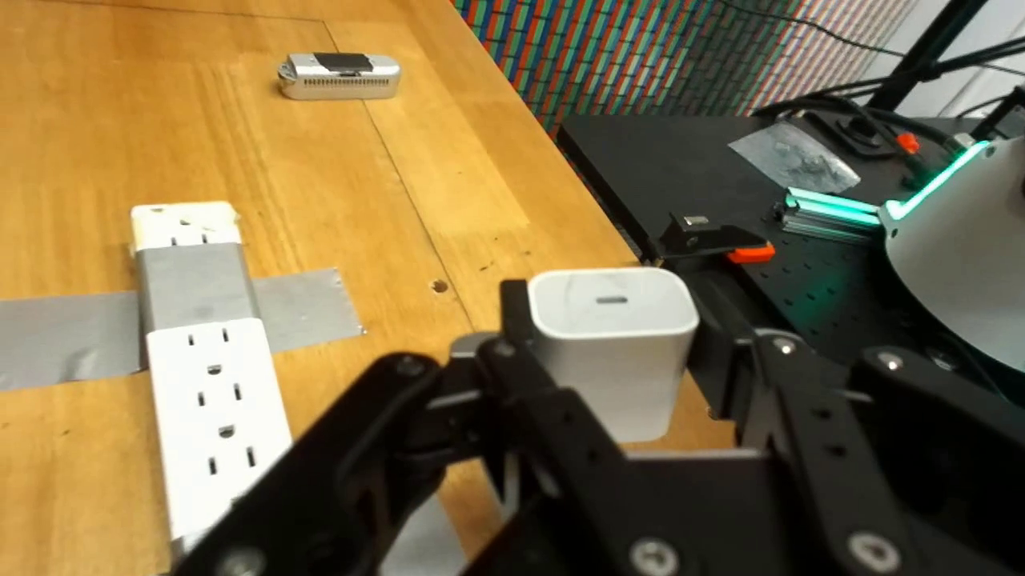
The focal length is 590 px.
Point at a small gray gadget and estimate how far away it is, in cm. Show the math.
Pixel: (318, 77)
Edges: (278, 76), (399, 76)
Size in the image = 399 - 278 = 121 px
Real size ≈ 8.6 cm
Depth = focal length · real size / size in the image = 590 · 8.6 / 121 = 41.9 cm
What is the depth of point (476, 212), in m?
0.40
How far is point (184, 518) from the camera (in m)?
0.20
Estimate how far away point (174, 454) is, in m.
0.21
